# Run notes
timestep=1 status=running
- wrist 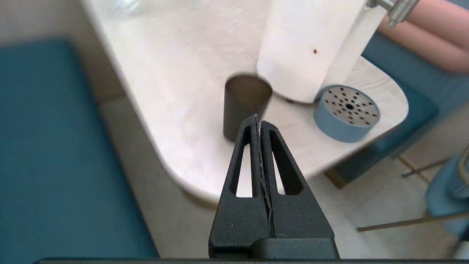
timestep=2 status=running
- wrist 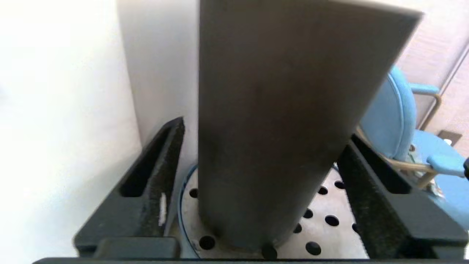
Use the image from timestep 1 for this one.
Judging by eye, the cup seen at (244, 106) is 38 centimeters from the camera.
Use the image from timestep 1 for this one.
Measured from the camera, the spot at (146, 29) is 71 centimeters away.
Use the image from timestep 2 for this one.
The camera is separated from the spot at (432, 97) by 107 centimeters.
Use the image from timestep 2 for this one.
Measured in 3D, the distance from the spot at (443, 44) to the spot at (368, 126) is 61 centimeters.
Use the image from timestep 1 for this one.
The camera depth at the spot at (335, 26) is 40 centimeters.
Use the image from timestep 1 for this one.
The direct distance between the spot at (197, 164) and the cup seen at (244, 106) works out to 14 centimeters.
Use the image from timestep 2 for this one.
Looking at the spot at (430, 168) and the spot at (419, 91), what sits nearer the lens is the spot at (430, 168).
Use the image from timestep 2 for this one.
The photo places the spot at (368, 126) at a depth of 70 centimeters.
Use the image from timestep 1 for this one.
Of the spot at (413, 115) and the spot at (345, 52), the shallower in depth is the spot at (345, 52).
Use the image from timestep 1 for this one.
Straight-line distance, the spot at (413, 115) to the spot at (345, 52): 87 centimeters.
